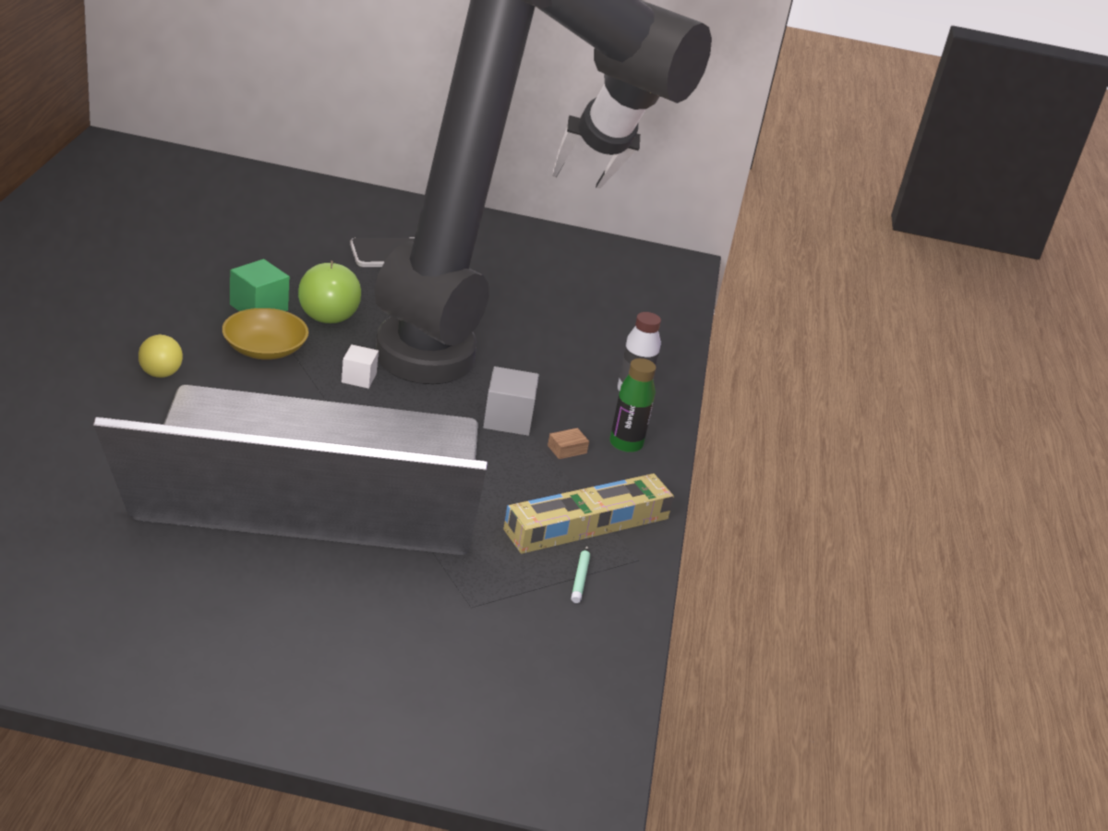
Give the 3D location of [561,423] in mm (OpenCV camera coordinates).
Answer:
(10, 10, 1699)

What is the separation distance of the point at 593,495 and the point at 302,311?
1.723 feet

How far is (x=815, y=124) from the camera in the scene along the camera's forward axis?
16.447 feet

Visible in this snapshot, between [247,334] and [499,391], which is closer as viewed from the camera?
[499,391]

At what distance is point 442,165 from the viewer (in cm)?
162.1

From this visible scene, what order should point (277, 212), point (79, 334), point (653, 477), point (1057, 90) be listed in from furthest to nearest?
1. point (1057, 90)
2. point (277, 212)
3. point (79, 334)
4. point (653, 477)

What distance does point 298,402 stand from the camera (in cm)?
163.3

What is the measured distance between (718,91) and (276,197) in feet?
2.21

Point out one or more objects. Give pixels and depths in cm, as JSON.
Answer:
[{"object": "box", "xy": [587, 512], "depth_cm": 150.4}, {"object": "laptop", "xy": [301, 470], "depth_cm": 130.0}]

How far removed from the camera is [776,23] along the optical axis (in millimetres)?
1923

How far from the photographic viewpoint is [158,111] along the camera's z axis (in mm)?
2150

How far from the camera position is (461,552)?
1.47 metres

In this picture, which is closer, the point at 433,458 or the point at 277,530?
the point at 433,458

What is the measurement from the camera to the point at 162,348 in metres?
1.62

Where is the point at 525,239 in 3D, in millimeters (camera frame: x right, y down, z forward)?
(-42, -265, 2081)

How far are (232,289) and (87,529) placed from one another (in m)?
0.47

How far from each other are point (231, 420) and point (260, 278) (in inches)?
10.26

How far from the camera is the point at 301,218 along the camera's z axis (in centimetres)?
203.3
